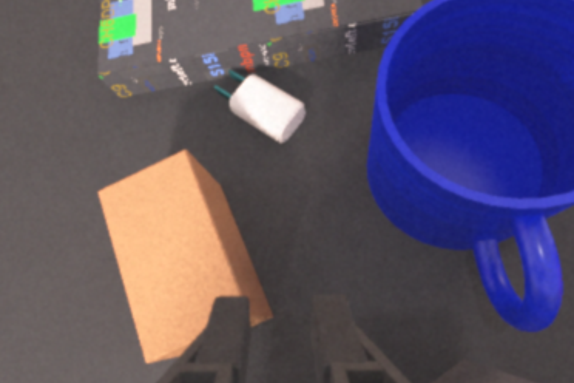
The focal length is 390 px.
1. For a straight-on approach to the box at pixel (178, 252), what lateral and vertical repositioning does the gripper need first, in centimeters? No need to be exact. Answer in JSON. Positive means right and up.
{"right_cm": -4, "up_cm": 0}
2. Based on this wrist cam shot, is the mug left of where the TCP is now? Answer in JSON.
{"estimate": false}
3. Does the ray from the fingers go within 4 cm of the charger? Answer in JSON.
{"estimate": false}
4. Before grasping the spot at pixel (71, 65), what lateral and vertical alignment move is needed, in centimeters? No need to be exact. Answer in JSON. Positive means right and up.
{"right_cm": -14, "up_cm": 8}
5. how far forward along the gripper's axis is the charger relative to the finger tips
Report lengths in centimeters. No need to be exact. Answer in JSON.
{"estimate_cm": 11}
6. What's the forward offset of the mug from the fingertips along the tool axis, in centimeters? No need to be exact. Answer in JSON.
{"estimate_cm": 10}
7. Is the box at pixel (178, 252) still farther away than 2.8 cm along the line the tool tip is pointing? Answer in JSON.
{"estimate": true}
